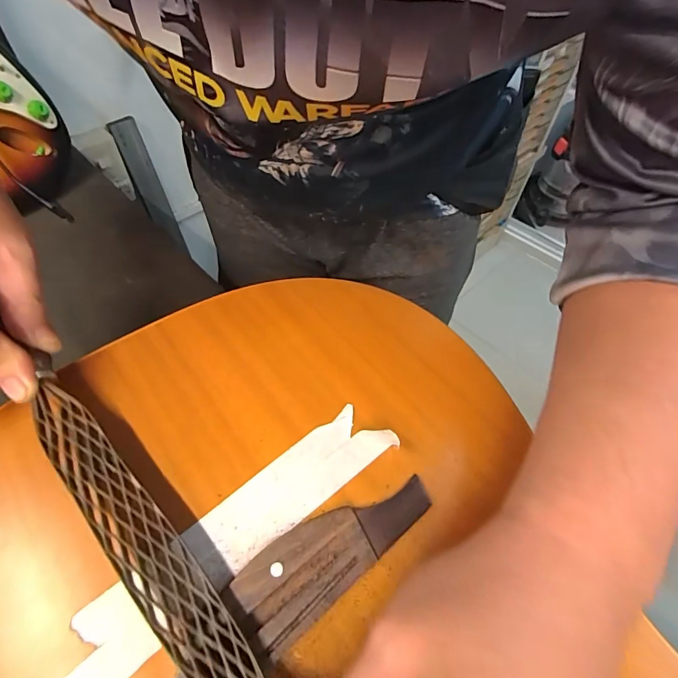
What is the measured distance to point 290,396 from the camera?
26.3 centimetres

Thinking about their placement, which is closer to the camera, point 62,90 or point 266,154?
point 266,154

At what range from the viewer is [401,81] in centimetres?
19.3

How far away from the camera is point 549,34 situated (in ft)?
0.534

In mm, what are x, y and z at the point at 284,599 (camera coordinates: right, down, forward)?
(-27, 126, 198)

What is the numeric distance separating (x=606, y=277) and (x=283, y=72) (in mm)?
204

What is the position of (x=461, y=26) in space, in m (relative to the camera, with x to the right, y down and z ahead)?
(0.049, -0.129, 0.167)

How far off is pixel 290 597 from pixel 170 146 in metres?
0.861

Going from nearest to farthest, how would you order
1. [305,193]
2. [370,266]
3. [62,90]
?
[305,193], [370,266], [62,90]

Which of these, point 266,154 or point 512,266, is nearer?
point 266,154

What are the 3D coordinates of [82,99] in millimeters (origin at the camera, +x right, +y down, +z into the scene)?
(-453, -422, 659)

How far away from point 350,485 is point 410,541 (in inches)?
1.64

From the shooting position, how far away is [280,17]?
17.9 cm

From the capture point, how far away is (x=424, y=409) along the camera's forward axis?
27.5 cm

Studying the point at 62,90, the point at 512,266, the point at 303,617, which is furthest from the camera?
the point at 512,266

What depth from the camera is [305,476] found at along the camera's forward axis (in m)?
0.235

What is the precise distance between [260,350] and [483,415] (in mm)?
156

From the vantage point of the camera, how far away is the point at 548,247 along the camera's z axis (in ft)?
5.204

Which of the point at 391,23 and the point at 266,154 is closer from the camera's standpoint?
the point at 391,23

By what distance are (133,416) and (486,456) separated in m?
0.220

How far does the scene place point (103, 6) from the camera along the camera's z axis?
202 mm

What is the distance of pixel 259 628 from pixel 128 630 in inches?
2.36

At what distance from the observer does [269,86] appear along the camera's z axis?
0.208m
